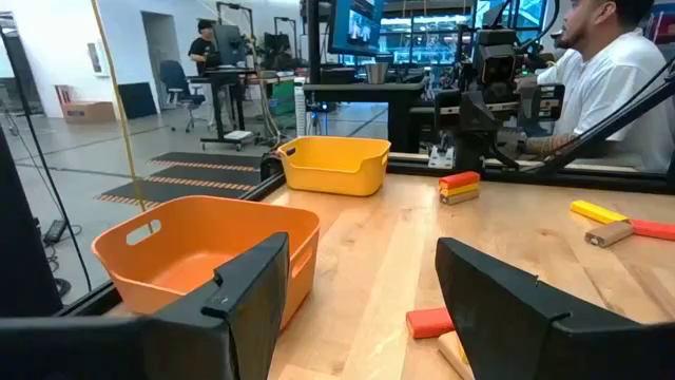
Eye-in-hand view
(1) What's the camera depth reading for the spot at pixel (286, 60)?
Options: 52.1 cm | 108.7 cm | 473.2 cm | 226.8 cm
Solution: 473.2 cm
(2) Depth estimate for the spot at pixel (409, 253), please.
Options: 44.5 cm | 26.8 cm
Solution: 44.5 cm
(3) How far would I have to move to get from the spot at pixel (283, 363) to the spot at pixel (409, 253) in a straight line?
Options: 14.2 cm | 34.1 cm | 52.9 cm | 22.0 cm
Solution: 22.0 cm
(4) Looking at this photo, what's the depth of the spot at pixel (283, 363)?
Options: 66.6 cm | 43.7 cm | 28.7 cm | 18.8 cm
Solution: 28.7 cm
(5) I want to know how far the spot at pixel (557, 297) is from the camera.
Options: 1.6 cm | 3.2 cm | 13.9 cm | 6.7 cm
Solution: 6.7 cm
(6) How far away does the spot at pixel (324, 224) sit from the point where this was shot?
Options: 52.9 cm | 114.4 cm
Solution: 52.9 cm
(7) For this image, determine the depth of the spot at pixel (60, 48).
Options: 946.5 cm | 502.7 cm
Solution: 502.7 cm
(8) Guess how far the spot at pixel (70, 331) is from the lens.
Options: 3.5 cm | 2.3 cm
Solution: 3.5 cm
